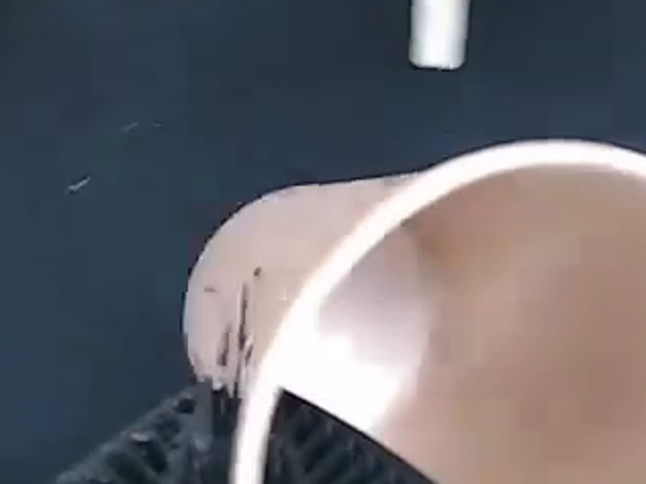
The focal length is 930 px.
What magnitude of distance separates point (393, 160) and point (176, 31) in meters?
0.065

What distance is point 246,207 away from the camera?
24.1cm

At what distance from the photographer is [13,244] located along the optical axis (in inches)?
9.25

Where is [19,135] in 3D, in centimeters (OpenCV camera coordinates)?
(-7.3, -2.6, 22.5)

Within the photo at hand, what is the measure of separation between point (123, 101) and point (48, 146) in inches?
0.85

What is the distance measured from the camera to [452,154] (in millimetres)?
251

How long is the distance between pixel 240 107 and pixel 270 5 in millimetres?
26

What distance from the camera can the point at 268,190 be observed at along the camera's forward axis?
243 mm

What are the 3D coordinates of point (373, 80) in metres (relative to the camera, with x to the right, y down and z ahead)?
(0.013, -0.041, 0.238)

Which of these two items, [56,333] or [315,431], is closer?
[315,431]

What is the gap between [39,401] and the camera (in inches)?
10.00

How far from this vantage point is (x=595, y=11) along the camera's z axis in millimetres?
243

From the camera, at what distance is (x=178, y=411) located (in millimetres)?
125

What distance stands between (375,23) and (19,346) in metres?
0.125

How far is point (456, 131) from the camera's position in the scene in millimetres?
248

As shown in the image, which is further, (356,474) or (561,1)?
(561,1)
